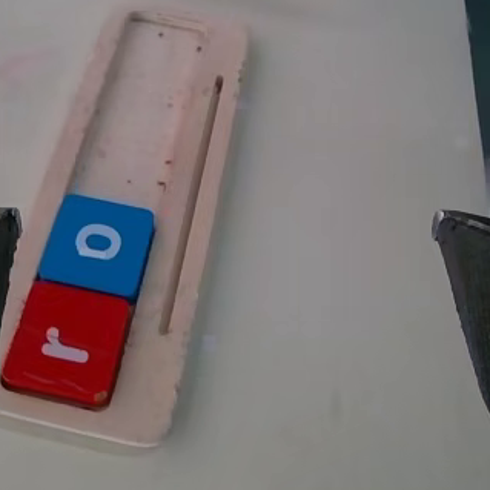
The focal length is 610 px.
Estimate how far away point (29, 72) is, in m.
0.233
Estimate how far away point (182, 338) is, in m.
0.180
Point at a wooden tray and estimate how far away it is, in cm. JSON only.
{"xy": [148, 128], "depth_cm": 22.1}
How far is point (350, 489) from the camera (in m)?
0.167
